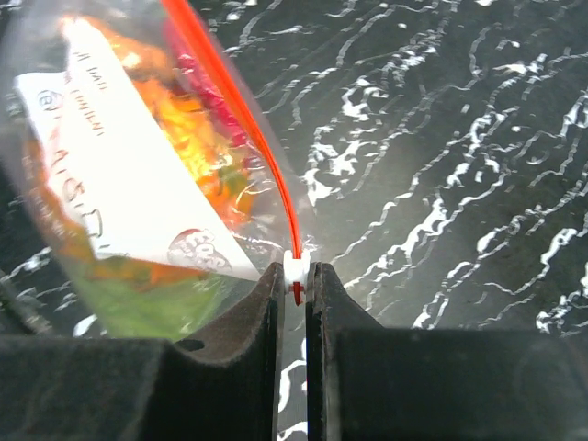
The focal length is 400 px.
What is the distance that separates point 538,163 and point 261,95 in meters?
0.288

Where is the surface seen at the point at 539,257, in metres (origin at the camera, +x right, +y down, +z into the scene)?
(0.249, 0.038, 0.385)

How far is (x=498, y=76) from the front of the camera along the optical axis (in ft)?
1.290

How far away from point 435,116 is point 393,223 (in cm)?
11.5

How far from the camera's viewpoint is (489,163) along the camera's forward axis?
0.385m

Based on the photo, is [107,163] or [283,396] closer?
[107,163]

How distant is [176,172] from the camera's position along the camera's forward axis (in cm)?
15.8

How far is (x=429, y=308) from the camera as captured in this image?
1.201 ft

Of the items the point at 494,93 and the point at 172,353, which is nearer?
the point at 172,353

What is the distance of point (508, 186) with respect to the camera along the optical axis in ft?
1.266

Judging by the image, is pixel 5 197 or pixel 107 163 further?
pixel 5 197

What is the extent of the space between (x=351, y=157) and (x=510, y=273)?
196 mm

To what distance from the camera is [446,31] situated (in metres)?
0.389

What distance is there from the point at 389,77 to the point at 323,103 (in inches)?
2.79

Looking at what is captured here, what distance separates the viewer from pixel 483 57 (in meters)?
0.393

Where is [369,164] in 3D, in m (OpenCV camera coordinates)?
(0.071, -0.052, 0.369)

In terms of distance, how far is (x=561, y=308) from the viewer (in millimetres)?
384

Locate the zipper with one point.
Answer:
(234, 110)
